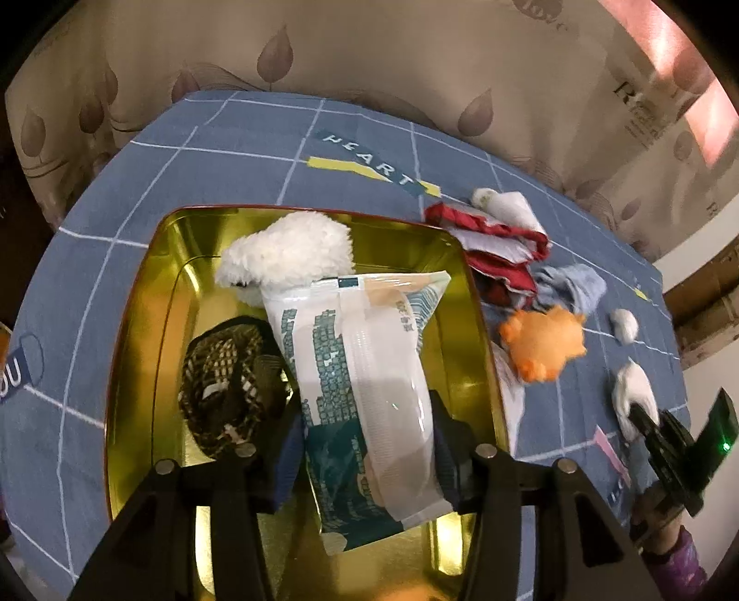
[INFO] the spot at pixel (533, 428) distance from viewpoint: 7.0in.
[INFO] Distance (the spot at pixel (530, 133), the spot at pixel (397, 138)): 9.0in.
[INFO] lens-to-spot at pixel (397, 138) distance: 11.5in.
